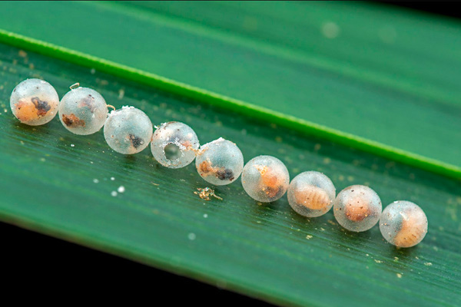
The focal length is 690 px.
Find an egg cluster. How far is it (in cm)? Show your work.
Pixel: (219, 162)
Endpoints: (13, 91), (425, 232)
Size in the image = sqrt((425 - 13)^2 + (232 - 91)^2) = 435 px
Actual size: about 1.2 cm
Distance = focal length * actual size / size in the image = 690 * 1.2 / 435 = 1.9 cm
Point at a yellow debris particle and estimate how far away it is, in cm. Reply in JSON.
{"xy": [207, 193], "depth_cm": 1.9}
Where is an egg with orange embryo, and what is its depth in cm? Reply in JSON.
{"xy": [357, 208], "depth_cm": 1.9}
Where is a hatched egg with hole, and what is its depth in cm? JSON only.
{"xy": [174, 144], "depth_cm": 1.9}
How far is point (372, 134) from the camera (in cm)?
2.3
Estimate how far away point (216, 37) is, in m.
0.024
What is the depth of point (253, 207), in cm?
1.9
